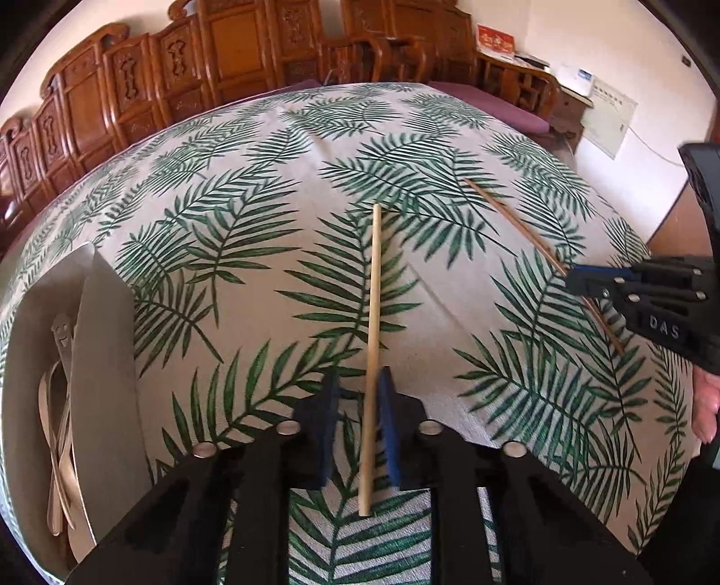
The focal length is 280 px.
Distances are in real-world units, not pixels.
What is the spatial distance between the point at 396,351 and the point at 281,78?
46.79 inches

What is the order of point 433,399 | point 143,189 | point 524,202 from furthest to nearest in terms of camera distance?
point 143,189 → point 524,202 → point 433,399

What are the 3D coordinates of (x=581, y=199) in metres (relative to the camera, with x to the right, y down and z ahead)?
(0.275, -0.133, 0.241)

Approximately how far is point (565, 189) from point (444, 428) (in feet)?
1.10

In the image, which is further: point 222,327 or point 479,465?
point 222,327

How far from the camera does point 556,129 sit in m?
0.93

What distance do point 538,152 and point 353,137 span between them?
0.28m

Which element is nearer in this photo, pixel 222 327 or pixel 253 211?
pixel 222 327

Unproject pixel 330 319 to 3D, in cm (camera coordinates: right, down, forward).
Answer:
(-1.6, 0.7, 14.7)

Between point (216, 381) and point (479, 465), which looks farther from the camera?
point (216, 381)

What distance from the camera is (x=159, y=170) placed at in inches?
10.25

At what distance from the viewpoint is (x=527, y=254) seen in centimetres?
17.9

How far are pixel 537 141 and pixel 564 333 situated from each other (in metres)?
1.07

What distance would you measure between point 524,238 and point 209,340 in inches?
9.21

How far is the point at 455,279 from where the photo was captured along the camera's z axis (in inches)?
6.44

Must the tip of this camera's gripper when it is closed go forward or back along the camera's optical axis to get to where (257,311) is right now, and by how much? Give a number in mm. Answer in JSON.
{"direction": "forward", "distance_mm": 19}

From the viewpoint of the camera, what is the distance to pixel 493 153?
273mm

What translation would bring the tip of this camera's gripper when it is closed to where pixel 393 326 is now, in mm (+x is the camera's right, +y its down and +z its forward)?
(18, -24, 15)

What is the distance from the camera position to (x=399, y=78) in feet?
2.05

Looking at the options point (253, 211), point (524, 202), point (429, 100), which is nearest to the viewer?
point (253, 211)

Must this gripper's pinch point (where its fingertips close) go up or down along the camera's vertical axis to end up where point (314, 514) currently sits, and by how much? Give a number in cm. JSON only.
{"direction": "down", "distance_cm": 5.6}

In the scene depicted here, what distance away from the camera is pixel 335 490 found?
101mm

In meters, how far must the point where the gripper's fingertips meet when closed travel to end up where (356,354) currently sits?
0.01

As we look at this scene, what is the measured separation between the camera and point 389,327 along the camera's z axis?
5.72 inches

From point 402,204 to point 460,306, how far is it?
3.81 inches

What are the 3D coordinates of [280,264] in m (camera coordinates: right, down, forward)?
(-0.050, -0.026, 0.168)

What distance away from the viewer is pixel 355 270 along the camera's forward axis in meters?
0.17
